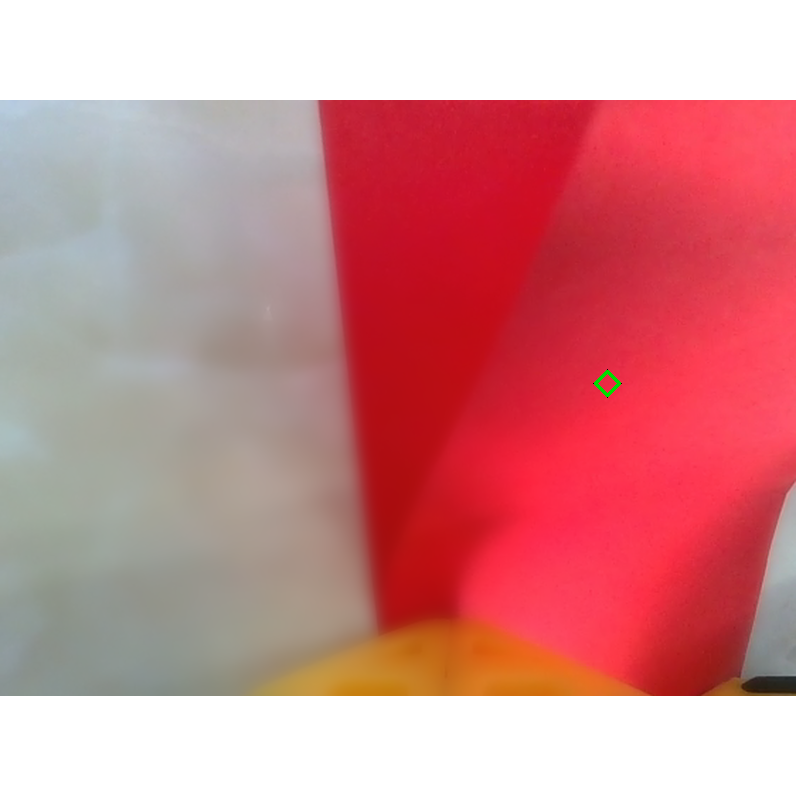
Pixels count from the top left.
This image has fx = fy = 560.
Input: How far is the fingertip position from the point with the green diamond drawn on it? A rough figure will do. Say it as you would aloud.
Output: Fifty-one millimetres
